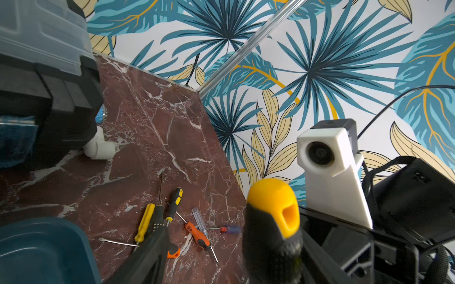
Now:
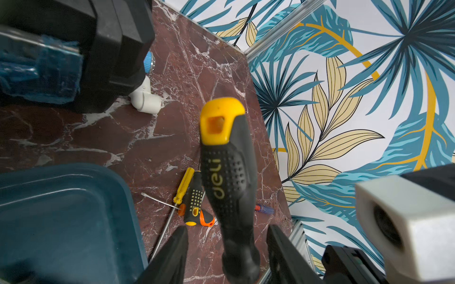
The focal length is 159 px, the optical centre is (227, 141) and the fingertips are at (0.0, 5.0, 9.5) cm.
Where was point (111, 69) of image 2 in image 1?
[64, 131]
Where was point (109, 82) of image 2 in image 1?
[62, 141]
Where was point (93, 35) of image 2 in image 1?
[49, 110]
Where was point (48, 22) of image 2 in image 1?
[9, 106]
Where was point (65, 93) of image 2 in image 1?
[16, 156]
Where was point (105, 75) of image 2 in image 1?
[59, 136]
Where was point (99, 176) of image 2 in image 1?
[51, 230]
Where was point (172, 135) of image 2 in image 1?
[129, 176]
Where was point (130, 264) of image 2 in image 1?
out of view
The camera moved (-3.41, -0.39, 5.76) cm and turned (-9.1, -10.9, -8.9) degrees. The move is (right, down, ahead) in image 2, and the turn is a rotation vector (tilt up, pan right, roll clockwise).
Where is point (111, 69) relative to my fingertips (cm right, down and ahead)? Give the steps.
Same point in image 1: (64, 131)
Lens distortion: small, but non-square pixels can throw off triangulation
Estimated depth ≈ 15.0 cm
Right of the camera ≈ -10.9 cm
Down from the camera ≈ -6.3 cm
From the fingertips = (right, down, depth) − fingertips = (-10.9, -6.3, 15.0) − (0.0, 5.0, 9.5) = (-10.9, -11.3, 5.5) cm
Would the fingertips close on that exact spot? no
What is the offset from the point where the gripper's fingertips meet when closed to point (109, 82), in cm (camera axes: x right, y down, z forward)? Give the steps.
Same point in image 1: (62, 141)
Lens distortion: small, but non-square pixels can throw off triangulation
Estimated depth ≈ 16.4 cm
Right of the camera ≈ -12.1 cm
Down from the camera ≈ -5.7 cm
From the fingertips = (right, down, depth) − fingertips = (-12.1, -5.7, 16.4) − (0.0, 5.0, 9.5) = (-12.1, -10.7, 6.9) cm
Would the fingertips close on that exact spot? no
